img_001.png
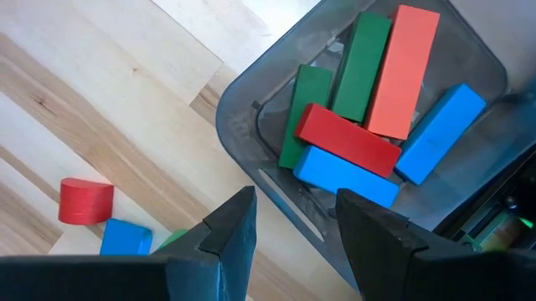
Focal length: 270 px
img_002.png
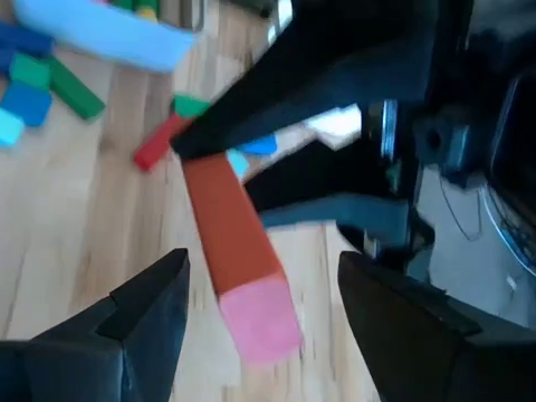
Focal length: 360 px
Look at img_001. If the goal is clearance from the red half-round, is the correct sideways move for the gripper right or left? right
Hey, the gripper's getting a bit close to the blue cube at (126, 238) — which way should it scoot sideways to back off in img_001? right
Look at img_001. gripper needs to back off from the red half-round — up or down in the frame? up
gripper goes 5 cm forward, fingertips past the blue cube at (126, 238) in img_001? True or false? false
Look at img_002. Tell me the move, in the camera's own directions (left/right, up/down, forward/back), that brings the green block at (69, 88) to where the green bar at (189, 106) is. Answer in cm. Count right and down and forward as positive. (11.4, 0.0, 7.0)
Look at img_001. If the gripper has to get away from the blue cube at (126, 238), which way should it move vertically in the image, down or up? up
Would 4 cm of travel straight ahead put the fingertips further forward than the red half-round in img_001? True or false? false
